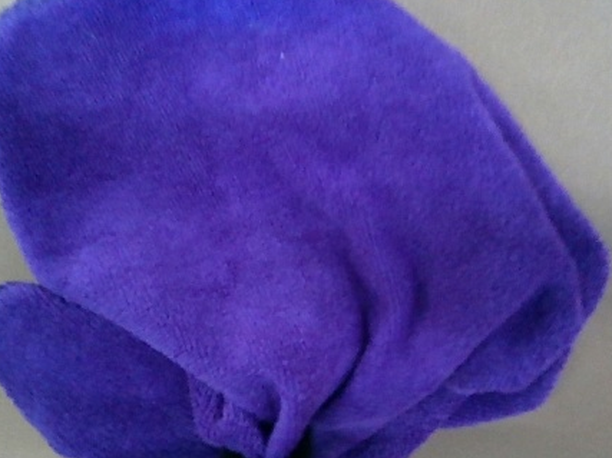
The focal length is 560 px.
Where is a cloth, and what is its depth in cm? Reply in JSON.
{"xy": [287, 222], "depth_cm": 14.5}
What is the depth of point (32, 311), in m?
0.15
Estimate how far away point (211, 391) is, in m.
0.14
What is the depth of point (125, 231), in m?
0.15
